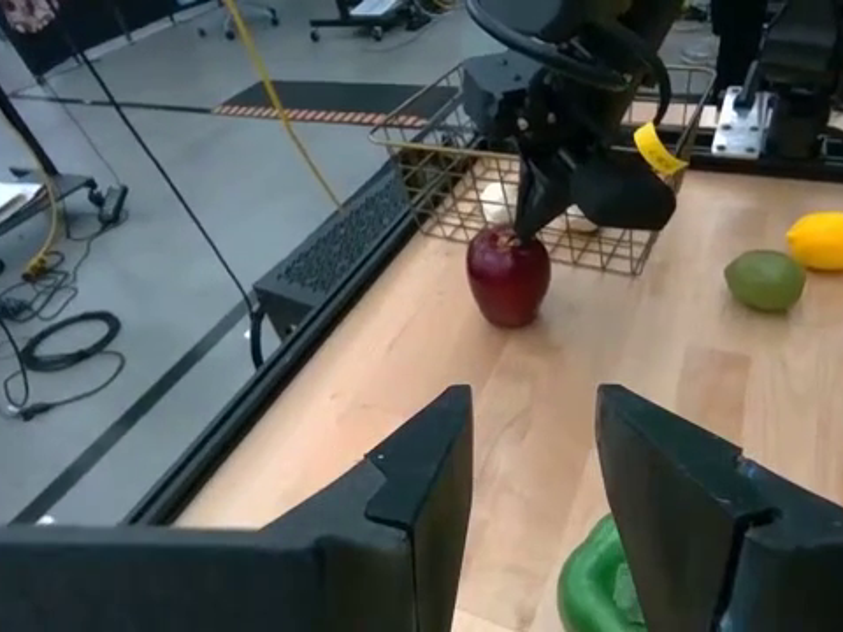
- In the approach direction, what's the distance between the fingertips and the apple, in centimeters? No need to be exact.
= 34
- How far does the green pepper lie from the point of view of this shot, in centimeters? No need to be exact.
= 26
- am i left of the green pepper
(Y/N)
= Y
